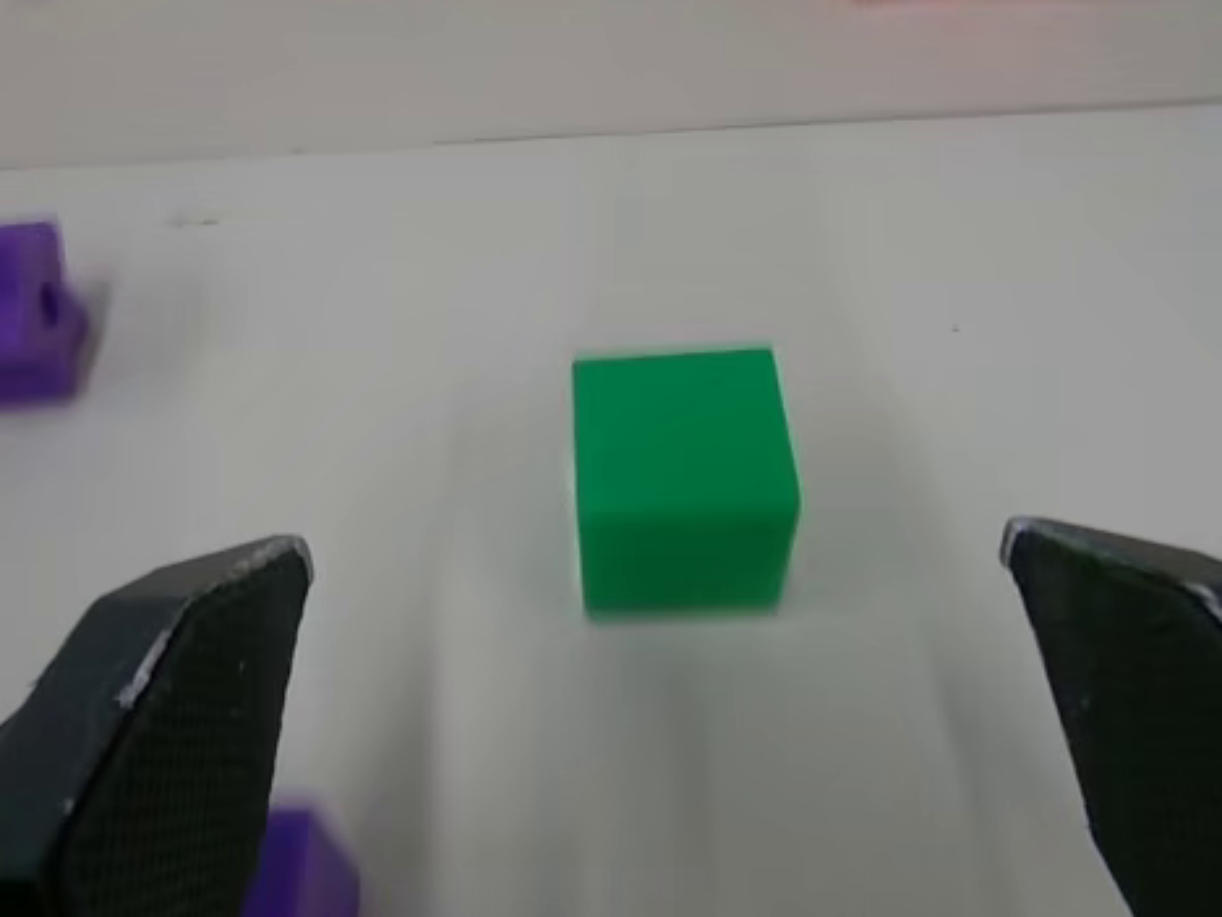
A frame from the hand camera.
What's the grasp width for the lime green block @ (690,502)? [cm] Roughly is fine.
3 cm
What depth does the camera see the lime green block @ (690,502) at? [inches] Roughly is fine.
5 in
